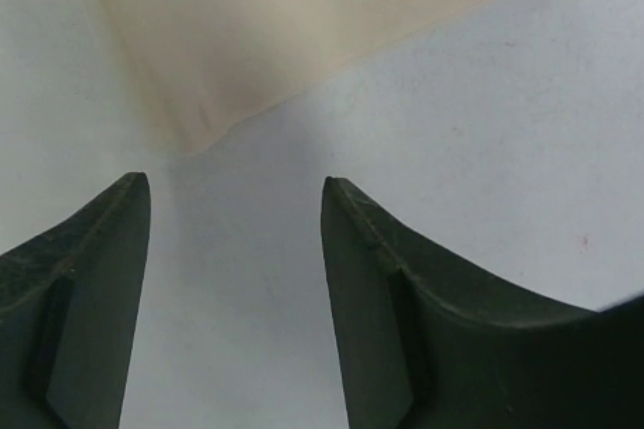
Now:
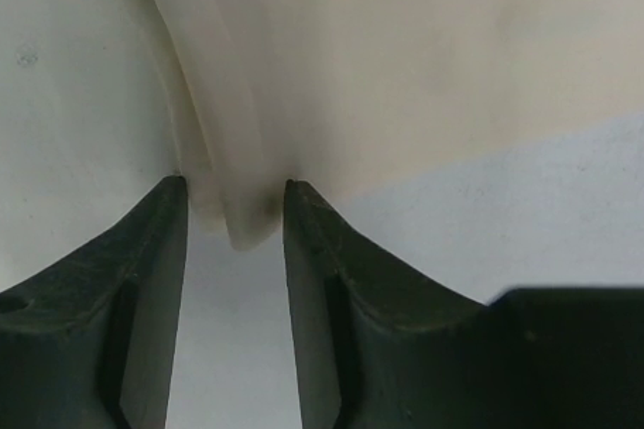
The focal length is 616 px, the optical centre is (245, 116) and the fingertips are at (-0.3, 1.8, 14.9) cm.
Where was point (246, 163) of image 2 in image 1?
[177, 74]
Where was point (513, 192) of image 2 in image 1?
[449, 79]
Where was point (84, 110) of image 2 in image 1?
[23, 41]
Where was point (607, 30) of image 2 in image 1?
out of view
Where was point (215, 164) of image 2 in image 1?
[147, 74]
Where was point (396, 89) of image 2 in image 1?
out of view
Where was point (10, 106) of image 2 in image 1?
out of view
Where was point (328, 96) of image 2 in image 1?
out of view
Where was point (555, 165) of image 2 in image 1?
[483, 44]
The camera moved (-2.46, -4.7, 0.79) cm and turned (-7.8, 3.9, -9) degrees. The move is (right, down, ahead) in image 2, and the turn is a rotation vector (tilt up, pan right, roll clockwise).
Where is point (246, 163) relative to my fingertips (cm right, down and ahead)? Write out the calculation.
In image 1: (177, 74)
Lens distortion: small
Corrected for the turn = (177, 74) rotated by (7.8, -3.9, 9) degrees = (147, -26)
Disparity in y = -26 - 163 = -189 px
Pixels from centre = -26 - 116 = -142 px
Depth = (focal length * move down - pixels from centre * move ahead) / disparity = (616 * (-4.7) - (-142) * 0.79) / (-189) = (-2895.2 - (-112.18)) / (-189) = -2783.02 / (-189) = 14.7 cm
Right of the camera = (x - centre x) * depth / focal length = (246 - 245) * 14.7 / 616 = 0.0 cm
Down from the camera = (y - centre y) * depth / focal length = (163 - 116) * 14.7 / 616 = 1.1 cm
Offset = (right, down, depth) - fingertips = (0.0, 1.1, 14.7) - (-0.3, 1.8, 14.9) = (0.3, -0.7, -0.2) cm
Would the fingertips close on that exact spot? yes
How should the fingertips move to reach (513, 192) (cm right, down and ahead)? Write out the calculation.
In image 1: (449, 79)
Lens distortion: small
Corrected for the turn = (449, 79) rotated by (7.8, -3.9, 9) degrees = (416, 25)
Disparity in y = 25 - 192 = -167 px
Pixels from centre = 25 - 116 = -91 px
Depth = (focal length * move down - pixels from centre * move ahead) / disparity = (616 * (-4.7) - (-91) * 0.79) / (-167) = (-2895.2 - (-71.89)) / (-167) = -2823.31 / (-167) = 16.9 cm
Right of the camera = (x - centre x) * depth / focal length = (513 - 245) * 16.9 / 616 = 7.4 cm
Down from the camera = (y - centre y) * depth / focal length = (192 - 116) * 16.9 / 616 = 2.1 cm
Offset = (right, down, depth) - fingertips = (7.4, 2.1, 16.9) - (-0.3, 1.8, 14.9) = (7.7, 0.3, 2.0) cm
Would the fingertips close on that exact spot? no
